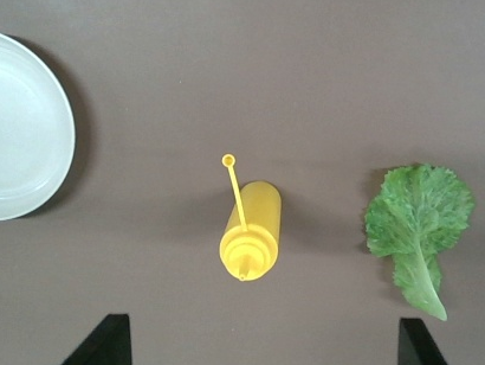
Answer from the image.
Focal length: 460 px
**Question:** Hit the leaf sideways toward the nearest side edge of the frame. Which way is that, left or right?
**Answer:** right

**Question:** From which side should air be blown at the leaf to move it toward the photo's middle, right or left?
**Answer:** right

